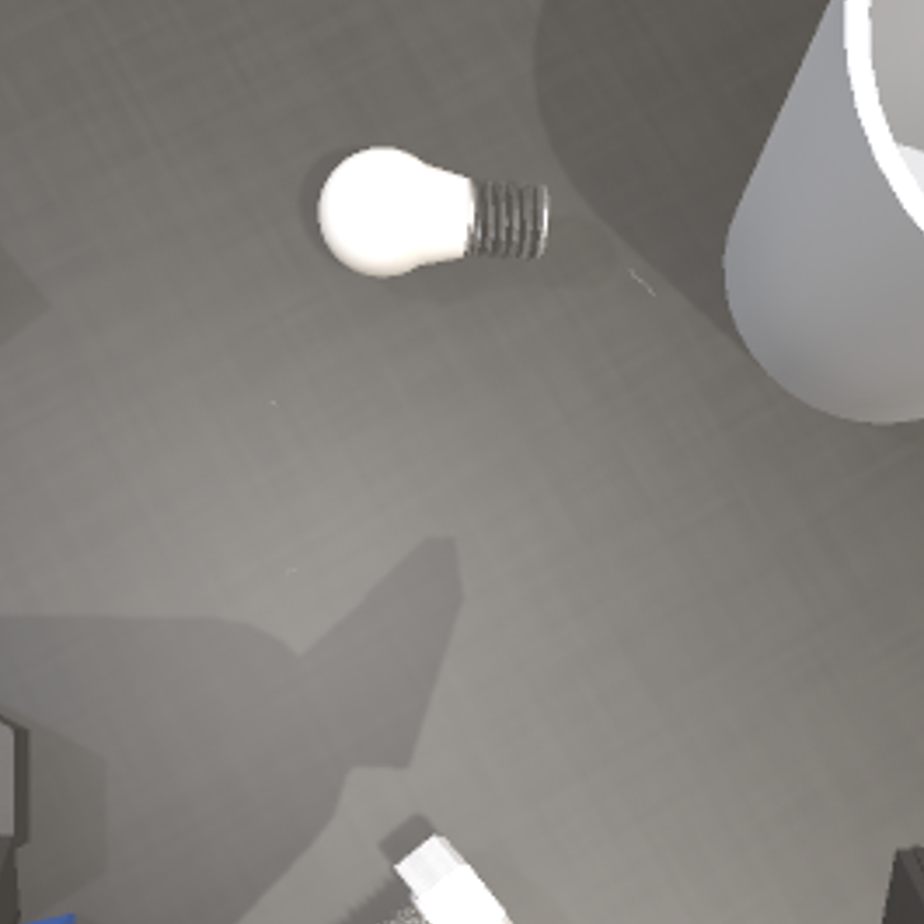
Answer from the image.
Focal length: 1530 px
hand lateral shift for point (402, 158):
left 0.2cm
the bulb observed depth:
26.4cm
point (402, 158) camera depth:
26.5cm
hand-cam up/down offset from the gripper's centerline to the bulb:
up 2.9cm
